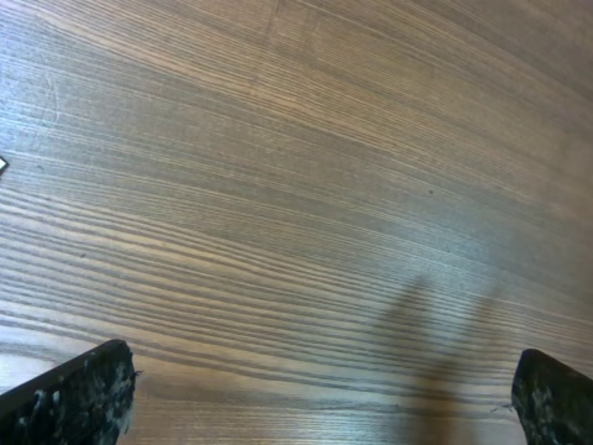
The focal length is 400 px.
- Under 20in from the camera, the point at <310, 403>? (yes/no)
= yes
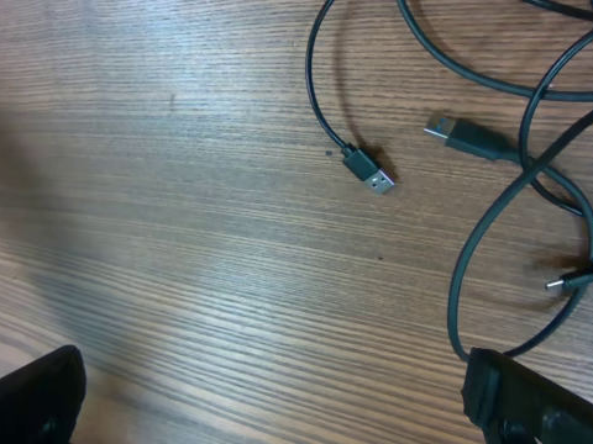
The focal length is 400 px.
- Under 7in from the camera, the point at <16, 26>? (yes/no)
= no
